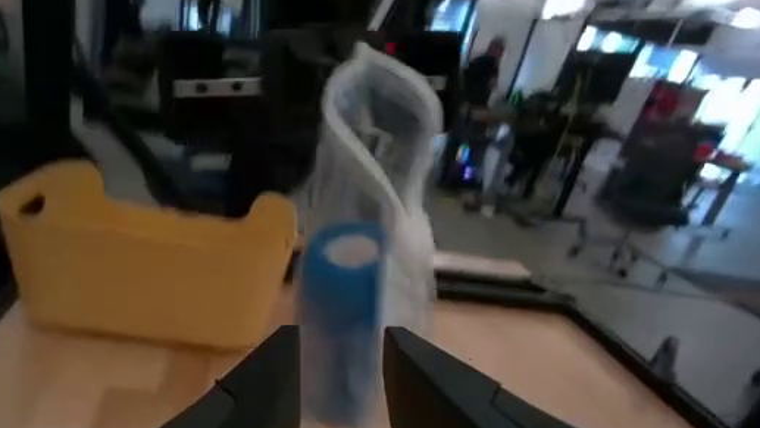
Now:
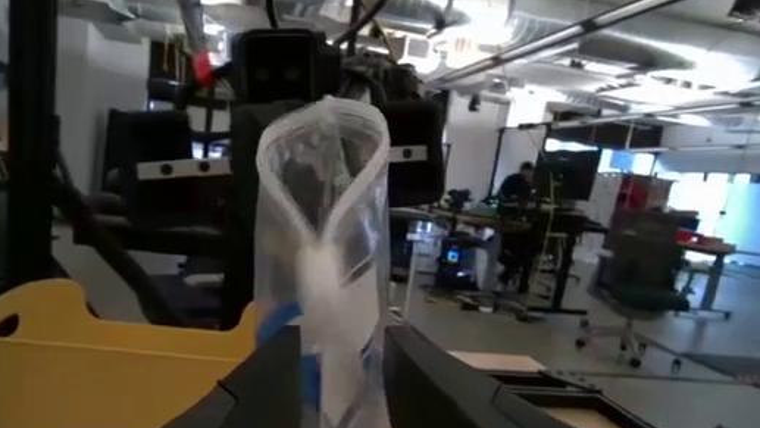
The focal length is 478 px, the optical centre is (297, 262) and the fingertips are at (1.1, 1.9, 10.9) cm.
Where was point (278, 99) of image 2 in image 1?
[309, 21]
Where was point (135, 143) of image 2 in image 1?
[163, 53]
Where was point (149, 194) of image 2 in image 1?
[184, 110]
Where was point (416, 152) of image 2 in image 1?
[437, 82]
